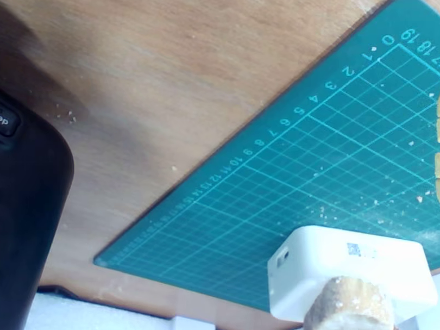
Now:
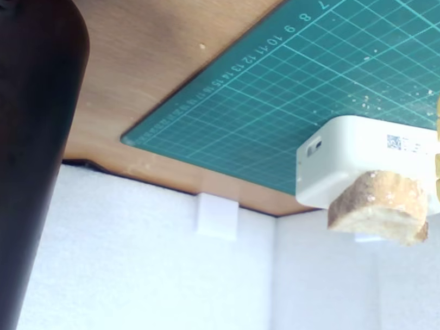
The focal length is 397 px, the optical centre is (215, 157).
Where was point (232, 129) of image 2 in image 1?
[204, 244]
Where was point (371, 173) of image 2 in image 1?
[336, 279]
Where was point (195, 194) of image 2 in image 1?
[170, 318]
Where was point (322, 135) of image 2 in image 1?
[289, 245]
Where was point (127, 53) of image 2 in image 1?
[106, 177]
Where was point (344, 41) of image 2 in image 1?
[294, 161]
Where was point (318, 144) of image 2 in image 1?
[286, 254]
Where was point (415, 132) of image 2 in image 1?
[371, 240]
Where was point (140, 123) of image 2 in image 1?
[115, 243]
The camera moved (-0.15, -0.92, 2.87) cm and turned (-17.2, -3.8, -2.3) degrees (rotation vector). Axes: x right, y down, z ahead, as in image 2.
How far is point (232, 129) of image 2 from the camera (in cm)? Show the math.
In image 1: (204, 244)
Lens distortion: small
Corrected for the turn = (204, 244) rotated by (17.2, 3.8, 2.3) degrees = (229, 123)
Shift in y = 123 − 129 = -6 px, too small to triangulate
Depth by eye ≈ 41.4 cm
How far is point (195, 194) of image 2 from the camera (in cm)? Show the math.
In image 1: (170, 318)
Lens distortion: small
Corrected for the turn = (170, 318) rotated by (17.2, 3.8, 2.3) degrees = (195, 189)
Shift in y = 189 − 194 = -5 px, too small to triangulate
Depth by eye ≈ 64.4 cm
